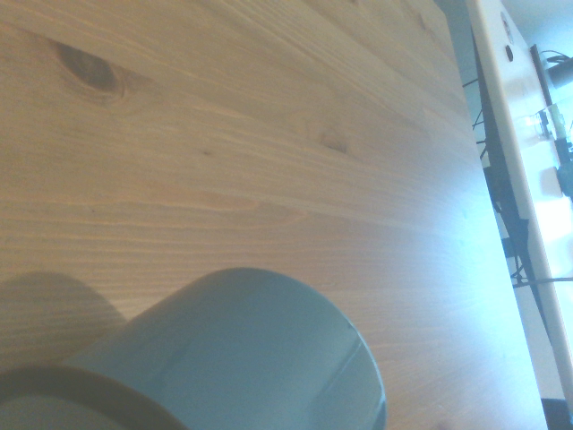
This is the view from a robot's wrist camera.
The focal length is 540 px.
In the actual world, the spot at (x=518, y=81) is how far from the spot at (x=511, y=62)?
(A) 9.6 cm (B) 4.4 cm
B

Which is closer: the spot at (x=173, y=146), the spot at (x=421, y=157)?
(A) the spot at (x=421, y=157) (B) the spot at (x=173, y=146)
B

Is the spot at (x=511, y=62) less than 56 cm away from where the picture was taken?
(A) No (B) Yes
A

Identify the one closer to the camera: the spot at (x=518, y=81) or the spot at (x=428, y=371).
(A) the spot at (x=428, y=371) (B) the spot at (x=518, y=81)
A

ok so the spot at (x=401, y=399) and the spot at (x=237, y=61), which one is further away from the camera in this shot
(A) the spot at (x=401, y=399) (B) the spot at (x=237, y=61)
A

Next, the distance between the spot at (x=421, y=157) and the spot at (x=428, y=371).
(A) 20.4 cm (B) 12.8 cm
A

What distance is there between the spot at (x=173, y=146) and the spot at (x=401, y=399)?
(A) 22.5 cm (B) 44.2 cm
A

